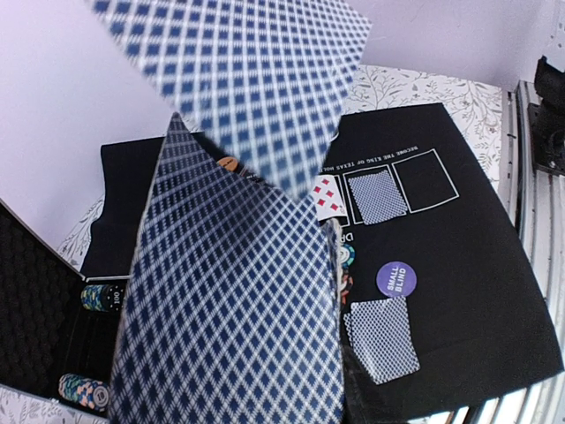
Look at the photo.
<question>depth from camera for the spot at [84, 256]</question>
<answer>483 mm.</answer>
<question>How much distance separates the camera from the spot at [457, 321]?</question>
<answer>262 mm.</answer>
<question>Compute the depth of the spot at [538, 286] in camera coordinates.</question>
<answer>237 mm.</answer>
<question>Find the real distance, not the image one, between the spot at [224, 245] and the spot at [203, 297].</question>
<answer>16 mm.</answer>
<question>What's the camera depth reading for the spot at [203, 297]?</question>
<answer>63 mm.</answer>
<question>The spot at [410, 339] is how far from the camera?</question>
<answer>261 mm.</answer>
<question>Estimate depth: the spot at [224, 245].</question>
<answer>74 mm.</answer>
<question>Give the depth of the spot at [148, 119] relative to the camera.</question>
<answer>641 mm.</answer>
